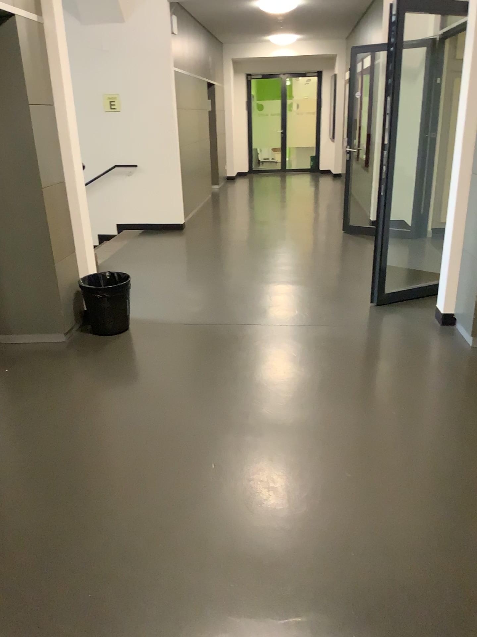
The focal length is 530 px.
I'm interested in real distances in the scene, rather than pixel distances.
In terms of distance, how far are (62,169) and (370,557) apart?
3.08 meters

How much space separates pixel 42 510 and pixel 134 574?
55cm

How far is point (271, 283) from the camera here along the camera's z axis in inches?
195

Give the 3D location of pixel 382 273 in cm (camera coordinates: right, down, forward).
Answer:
(119, -31, 434)

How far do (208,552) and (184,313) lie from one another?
2530 millimetres

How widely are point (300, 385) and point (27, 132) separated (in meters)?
2.33

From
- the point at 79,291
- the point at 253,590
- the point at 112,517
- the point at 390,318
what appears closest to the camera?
the point at 253,590

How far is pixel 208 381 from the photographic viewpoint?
10.5 feet

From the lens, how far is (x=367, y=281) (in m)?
4.88

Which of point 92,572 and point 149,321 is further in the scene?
point 149,321

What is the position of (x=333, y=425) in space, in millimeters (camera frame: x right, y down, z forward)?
(487, 581, 2701)

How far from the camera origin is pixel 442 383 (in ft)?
10.1

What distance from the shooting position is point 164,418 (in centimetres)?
282

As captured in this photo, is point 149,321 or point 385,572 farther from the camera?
point 149,321

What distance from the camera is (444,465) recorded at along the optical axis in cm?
238

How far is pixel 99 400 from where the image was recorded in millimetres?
3010

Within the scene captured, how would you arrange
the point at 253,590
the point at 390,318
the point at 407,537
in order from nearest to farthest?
the point at 253,590
the point at 407,537
the point at 390,318

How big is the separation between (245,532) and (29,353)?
2.27m

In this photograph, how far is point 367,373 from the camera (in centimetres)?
322

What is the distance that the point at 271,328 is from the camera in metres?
3.94

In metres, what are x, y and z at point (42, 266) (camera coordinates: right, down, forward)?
(-1.34, -0.31, 3.62)

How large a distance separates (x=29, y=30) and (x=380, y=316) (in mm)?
3087

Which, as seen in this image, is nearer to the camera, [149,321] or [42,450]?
[42,450]
